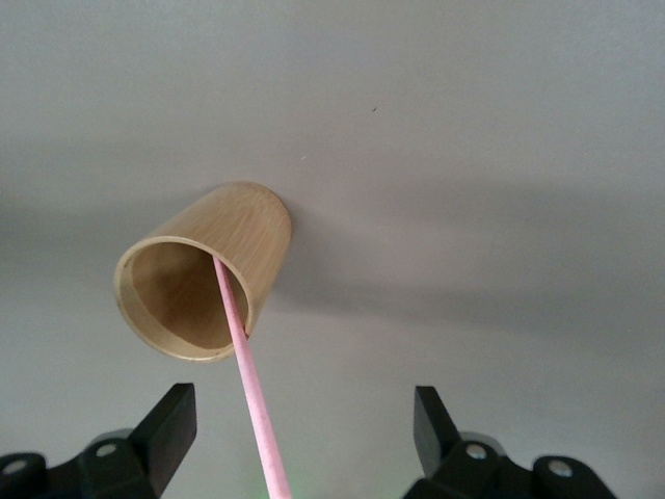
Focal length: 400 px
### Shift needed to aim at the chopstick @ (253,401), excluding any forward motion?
Slide 2.9 centimeters left and 1.9 centimeters down.

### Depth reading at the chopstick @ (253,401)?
Depth: 19.8 centimeters.

